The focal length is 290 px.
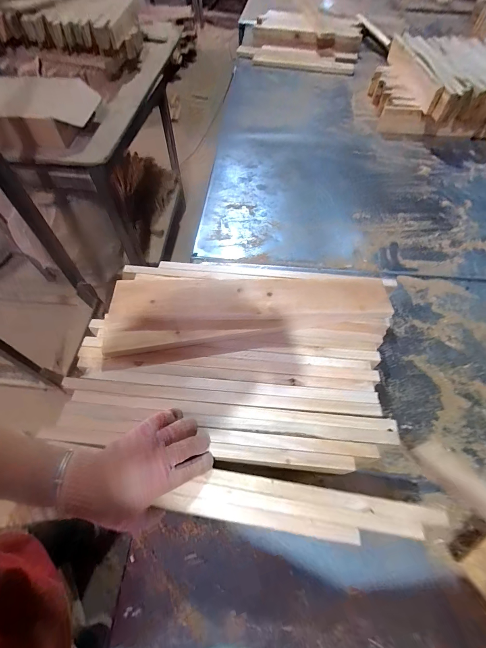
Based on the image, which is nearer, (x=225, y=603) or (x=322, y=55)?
(x=225, y=603)

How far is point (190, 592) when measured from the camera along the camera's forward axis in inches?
15.49

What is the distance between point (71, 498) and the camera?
32.0 centimetres

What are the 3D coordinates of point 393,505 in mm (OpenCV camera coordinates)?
(202, 244, 383)

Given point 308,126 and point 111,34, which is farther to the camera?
point 111,34

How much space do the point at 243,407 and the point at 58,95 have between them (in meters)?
1.144

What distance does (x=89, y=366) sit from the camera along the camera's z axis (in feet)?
1.561

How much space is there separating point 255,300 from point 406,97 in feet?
3.690

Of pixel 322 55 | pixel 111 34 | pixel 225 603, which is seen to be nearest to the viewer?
pixel 225 603

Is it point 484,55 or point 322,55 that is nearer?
point 484,55

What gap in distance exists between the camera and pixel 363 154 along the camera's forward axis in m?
0.986

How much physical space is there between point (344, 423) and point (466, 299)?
486 millimetres

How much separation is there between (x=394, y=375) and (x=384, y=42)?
73.59 inches

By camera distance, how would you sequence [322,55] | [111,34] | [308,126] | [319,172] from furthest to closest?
1. [322,55]
2. [111,34]
3. [308,126]
4. [319,172]

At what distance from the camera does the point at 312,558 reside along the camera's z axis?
41.4 cm

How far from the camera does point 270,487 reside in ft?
1.283

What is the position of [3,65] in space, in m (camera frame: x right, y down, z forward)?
(-1.007, -1.085, 1.201)

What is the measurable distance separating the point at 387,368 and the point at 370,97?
122.9 cm

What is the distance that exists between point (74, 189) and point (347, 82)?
1.253 meters

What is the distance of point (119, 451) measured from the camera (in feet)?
1.179

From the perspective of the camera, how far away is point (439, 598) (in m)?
0.400

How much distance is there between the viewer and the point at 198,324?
0.495 meters

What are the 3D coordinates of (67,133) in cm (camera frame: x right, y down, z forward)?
(-57.5, -62.7, 93.9)
